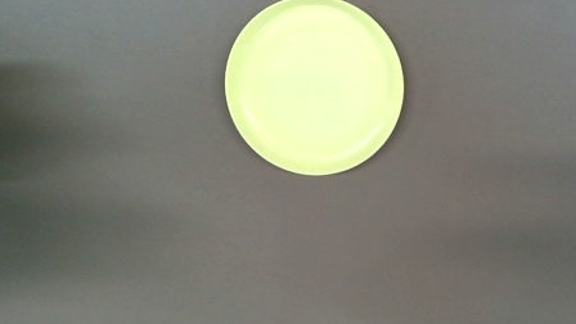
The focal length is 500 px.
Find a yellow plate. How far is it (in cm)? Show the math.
Location: (314, 80)
Edges: (225, 85), (403, 85)
Span in the image = 403 - 225 = 178 px
Real span ≈ 18.5 cm
Distance from the camera = focal length × real span / span in the image = 500 × 18.5 / 178 = 52.0 cm
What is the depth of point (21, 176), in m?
0.553
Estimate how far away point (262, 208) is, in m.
0.555
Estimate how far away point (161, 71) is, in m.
0.526
